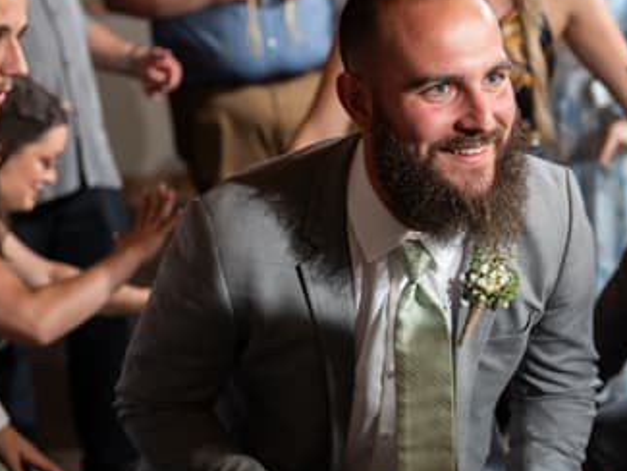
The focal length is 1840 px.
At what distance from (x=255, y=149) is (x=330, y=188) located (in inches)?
89.9

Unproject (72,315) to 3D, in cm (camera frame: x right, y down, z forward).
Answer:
(-49, 16, 380)

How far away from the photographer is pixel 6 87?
363 cm

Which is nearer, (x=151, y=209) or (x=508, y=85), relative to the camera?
(x=508, y=85)

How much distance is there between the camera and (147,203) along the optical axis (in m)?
3.56

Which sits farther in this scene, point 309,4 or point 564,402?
point 309,4

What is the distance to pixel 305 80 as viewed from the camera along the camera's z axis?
16.6 ft

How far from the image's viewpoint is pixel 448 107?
9.03ft

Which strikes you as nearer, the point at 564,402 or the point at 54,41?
the point at 564,402

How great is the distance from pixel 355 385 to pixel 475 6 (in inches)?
23.5

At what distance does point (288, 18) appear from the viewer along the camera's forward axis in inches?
198

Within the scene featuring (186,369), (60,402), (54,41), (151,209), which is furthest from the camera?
(60,402)

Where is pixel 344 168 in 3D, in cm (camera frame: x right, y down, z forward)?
(5, -10, 284)

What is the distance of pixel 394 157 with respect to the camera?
2.74m

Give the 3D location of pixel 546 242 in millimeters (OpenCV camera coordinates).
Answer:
(362, 10, 2849)

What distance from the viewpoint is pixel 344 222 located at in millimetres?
2798

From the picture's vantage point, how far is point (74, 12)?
199 inches

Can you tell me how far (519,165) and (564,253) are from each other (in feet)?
0.64

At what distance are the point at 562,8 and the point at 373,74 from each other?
5.33 ft

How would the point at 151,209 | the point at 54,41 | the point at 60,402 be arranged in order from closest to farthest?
the point at 151,209 < the point at 54,41 < the point at 60,402

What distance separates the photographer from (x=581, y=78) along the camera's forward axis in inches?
188

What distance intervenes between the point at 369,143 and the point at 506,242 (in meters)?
0.26

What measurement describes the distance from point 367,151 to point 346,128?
1.39m
